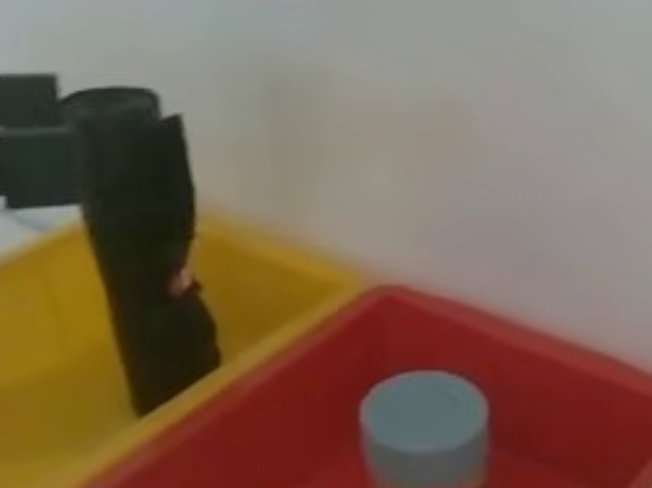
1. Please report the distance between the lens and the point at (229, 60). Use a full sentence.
The point at (229, 60) sits 20.3 inches from the camera.
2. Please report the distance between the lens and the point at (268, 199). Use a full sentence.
The point at (268, 199) sits 21.2 inches from the camera.
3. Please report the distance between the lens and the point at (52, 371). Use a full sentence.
The point at (52, 371) sits 21.7 inches from the camera.
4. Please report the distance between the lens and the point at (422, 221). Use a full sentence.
The point at (422, 221) sits 18.6 inches from the camera.
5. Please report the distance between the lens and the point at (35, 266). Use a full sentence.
The point at (35, 266) sits 21.1 inches from the camera.
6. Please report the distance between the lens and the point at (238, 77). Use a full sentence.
The point at (238, 77) sits 20.4 inches from the camera.
